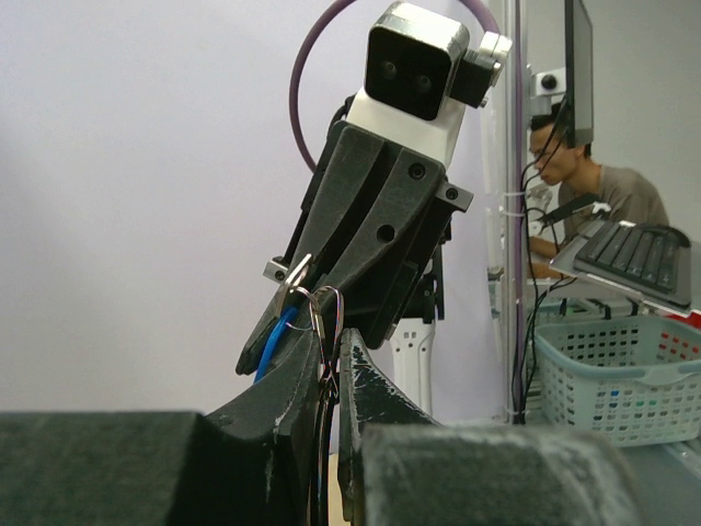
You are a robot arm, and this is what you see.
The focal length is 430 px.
From where this photo was taken, how far away is point [321, 195]?
Options: 11.3 inches | 7.6 inches | 16.8 inches
7.6 inches
Between point [680, 223] and point [297, 453], which is further from where the shot was taken?
Options: point [680, 223] | point [297, 453]
point [680, 223]
What's the straight distance from point [149, 294] over to point [680, 223]?
Options: 53.9 inches | 29.5 inches | 16.1 inches | 98.6 inches
98.6 inches
How much farther away does point [654, 129] sit than point [27, 346]?
Options: 51.1 inches | 199.4 inches | 394.0 inches | 100.9 inches
51.1 inches
Please tell me the depth of point [221, 249] as seen from the camera.
Options: 54.6 inches | 102.3 inches | 29.2 inches | 15.6 inches
29.2 inches
Tell me how far into the scene point [149, 294] sits, measured from the camera.
Options: 29.3 inches | 8.7 inches | 53.8 inches | 16.0 inches
29.3 inches
how far apart point [27, 346] and point [321, 195]
Options: 32.0 inches | 14.7 inches | 69.8 inches | 151.9 inches
32.0 inches
